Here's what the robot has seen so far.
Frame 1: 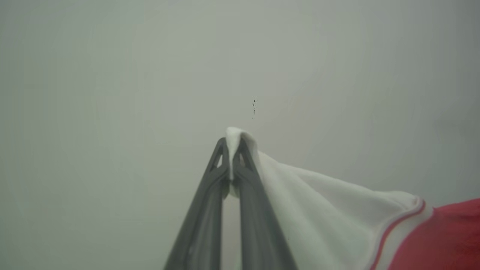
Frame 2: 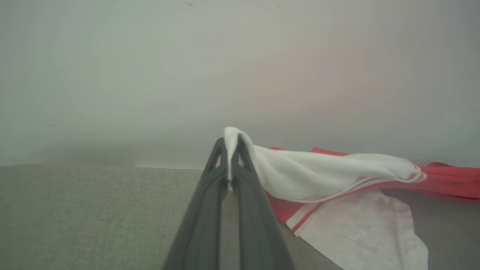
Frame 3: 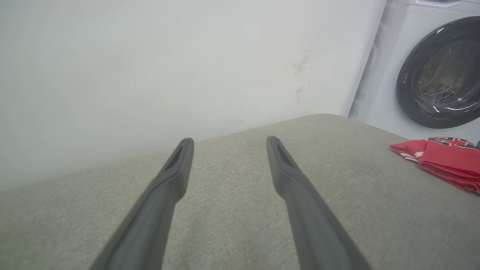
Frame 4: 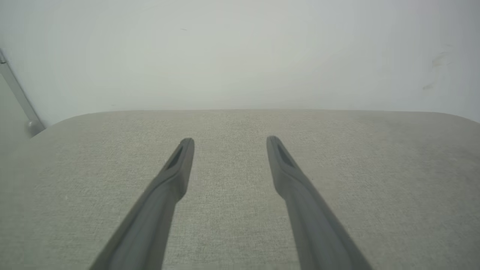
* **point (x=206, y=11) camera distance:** 19.0 inches.
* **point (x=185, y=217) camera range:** 7.8 inches.
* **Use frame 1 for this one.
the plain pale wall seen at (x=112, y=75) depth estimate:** 15.8 inches.
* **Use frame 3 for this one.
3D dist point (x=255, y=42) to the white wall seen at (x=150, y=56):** 11.4 inches.
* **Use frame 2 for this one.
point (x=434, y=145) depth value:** 15.6 inches.
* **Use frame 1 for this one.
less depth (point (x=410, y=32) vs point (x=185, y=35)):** Point (x=185, y=35).
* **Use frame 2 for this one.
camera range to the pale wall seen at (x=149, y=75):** 12.3 inches.
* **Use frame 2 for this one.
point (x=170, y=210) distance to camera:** 7.6 inches.
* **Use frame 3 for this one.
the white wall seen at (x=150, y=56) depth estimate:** 15.4 inches.
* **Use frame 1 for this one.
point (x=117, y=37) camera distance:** 15.8 inches.
